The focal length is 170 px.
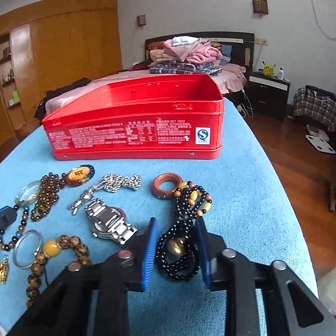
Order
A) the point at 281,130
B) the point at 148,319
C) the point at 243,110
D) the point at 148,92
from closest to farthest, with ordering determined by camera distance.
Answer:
the point at 148,319, the point at 148,92, the point at 281,130, the point at 243,110

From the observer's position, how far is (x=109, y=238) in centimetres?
11.9

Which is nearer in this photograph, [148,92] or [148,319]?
[148,319]

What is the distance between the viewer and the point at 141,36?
100.18 inches

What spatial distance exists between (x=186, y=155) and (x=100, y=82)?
1679 millimetres

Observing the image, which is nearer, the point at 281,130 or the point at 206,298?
the point at 206,298

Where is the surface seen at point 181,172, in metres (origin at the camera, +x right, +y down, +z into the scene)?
(0.014, 0.005, 0.176)

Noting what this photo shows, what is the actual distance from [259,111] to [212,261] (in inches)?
81.06

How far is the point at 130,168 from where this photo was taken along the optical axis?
0.189 m

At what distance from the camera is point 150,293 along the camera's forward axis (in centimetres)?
8.4

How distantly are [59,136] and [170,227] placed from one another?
0.625 feet

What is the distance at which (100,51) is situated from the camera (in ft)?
8.927

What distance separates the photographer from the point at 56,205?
0.152m

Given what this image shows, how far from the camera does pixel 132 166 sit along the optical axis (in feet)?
0.629

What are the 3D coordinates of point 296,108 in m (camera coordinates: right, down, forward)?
(1.470, -0.728, 1.452)

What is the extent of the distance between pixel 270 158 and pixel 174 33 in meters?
2.502

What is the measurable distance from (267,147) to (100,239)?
1.344 m

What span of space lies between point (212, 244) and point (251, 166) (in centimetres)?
12.6

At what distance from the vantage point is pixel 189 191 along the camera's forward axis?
0.450 feet

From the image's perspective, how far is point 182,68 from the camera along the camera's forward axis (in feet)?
4.071

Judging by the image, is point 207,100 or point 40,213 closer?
point 40,213

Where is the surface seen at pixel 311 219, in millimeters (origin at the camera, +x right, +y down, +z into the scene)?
(738, 252, 609)

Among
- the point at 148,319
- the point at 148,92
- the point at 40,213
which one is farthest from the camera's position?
the point at 148,92
